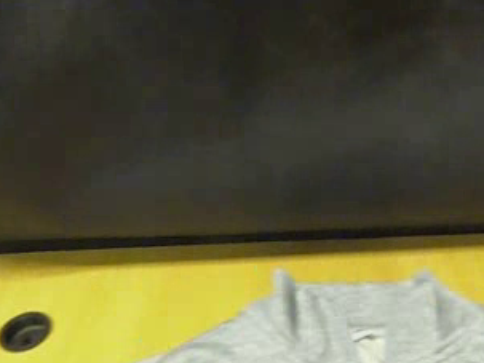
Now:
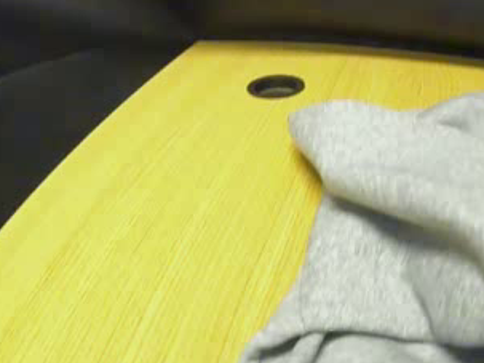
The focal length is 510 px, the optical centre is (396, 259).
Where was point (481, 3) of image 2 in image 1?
[226, 182]
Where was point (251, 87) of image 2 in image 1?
[3, 333]
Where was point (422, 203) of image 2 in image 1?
out of view
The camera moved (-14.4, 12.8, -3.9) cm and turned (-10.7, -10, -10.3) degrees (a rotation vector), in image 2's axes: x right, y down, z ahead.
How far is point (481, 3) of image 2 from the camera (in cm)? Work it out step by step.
In image 1: (226, 182)
Lens distortion: too large to triangulate
Depth by eye ≈ 47.8 cm
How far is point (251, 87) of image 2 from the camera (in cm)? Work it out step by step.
In image 1: (3, 333)
Lens distortion: too large to triangulate
Depth by eye ≈ 44.6 cm
